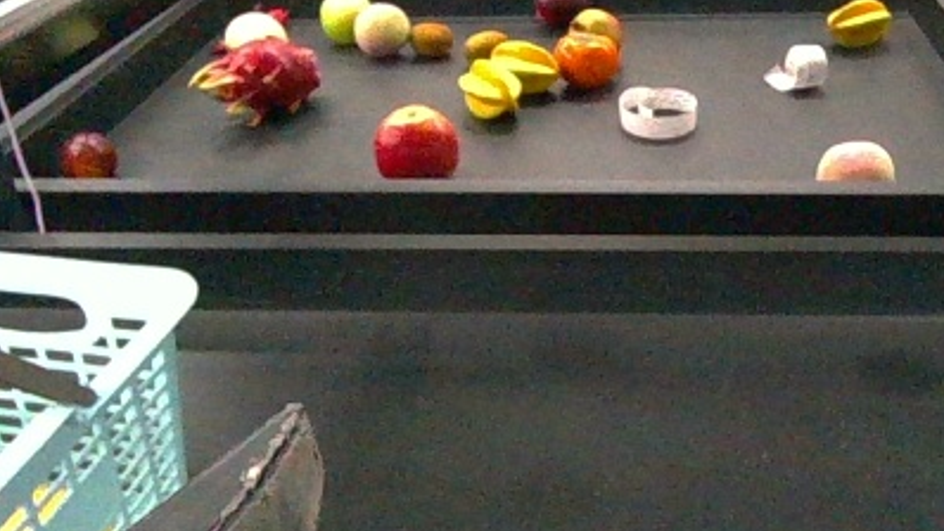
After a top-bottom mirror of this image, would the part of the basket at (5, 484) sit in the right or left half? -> left
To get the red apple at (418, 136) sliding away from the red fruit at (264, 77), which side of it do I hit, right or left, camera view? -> left
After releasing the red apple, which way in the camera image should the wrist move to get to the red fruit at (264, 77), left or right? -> left
